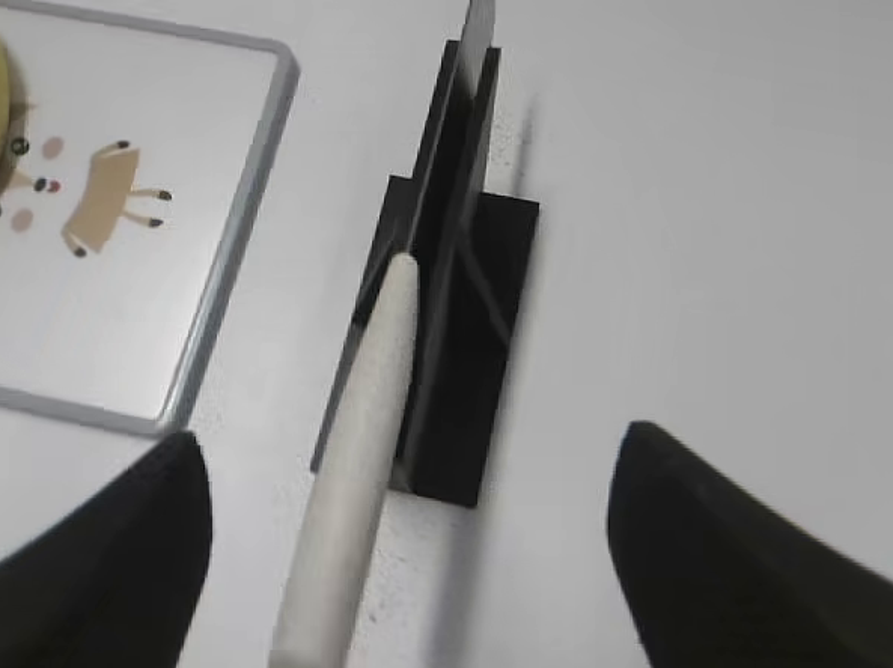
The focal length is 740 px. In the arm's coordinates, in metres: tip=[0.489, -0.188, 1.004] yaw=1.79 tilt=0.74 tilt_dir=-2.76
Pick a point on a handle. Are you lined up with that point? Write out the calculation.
Handle: at (350, 525)
Going straight down, the gripper lands at: (477, 536)
Gap right in the picture ≈ -0.026 m
Gap up in the picture ≈ -0.002 m
Picture right, in the arm's axes = (cos(yaw), sin(yaw)) = (cos(1.79), sin(1.79)) = (-0.217, 0.976)
Picture up, in the arm's axes = (-sin(yaw), cos(yaw)) = (-0.976, -0.217)
Move = gap right × picture right + gap up × picture up = -0.026 × (-0.217, 0.976) + (-0.002) × (-0.976, -0.217) = (0.008, -0.025) m
New position = tip + move = (0.489, -0.188) + (0.008, -0.025) = (0.497, -0.213) m
Length of the move = √(0.008² + (-0.025)²) = 0.026 m
Lined up (within 0.02 m)? 0.026 ≥ 0.02, so no
